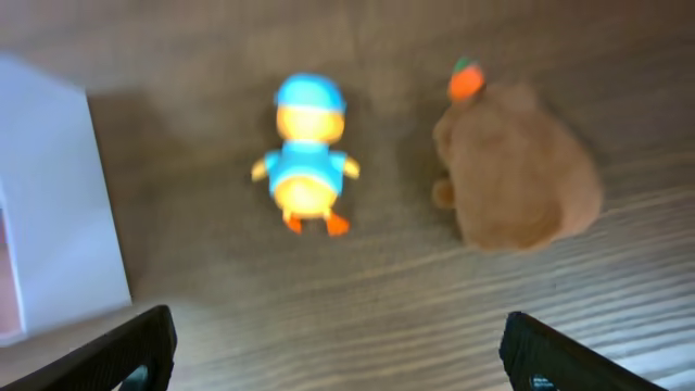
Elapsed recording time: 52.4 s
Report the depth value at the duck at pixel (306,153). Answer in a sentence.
Relative to the camera, the duck at pixel (306,153) sits at a depth of 25.3 cm.
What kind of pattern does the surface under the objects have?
The surface has a streaky wood-grain pattern.
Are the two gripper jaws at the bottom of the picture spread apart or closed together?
The gripper jaws are spread apart.
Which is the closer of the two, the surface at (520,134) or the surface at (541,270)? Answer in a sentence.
Between the surface at (520,134) and the surface at (541,270), the one that comes first in depth is the surface at (520,134).
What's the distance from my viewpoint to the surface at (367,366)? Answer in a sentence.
Measured from the camera, the surface at (367,366) is 27.2 cm away.
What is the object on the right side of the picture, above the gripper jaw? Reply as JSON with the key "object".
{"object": "brown plush toy"}
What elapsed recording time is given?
52.4 seconds
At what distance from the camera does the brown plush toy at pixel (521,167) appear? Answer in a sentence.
From the viewpoint of this photo, the brown plush toy at pixel (521,167) is 19.5 cm away.
